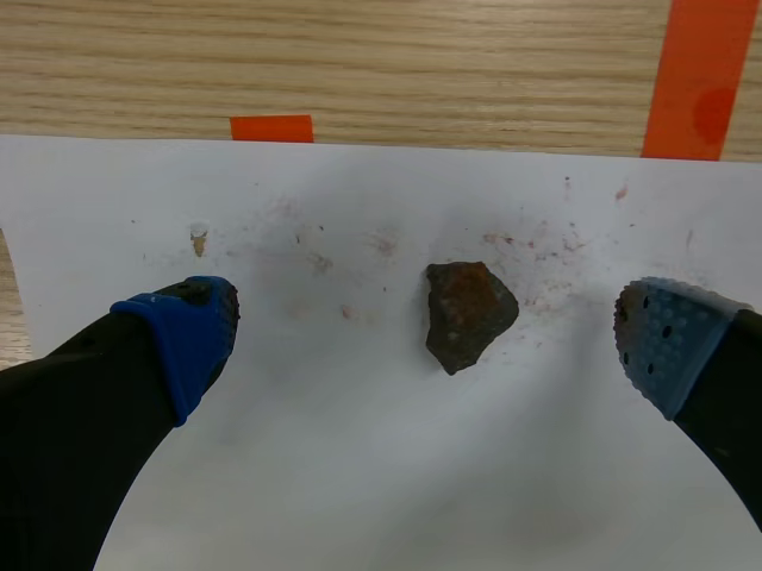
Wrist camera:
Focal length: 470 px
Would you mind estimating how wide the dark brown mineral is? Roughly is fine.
around 22 millimetres
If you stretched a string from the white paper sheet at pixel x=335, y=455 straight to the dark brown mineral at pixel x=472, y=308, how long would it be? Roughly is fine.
around 67 millimetres
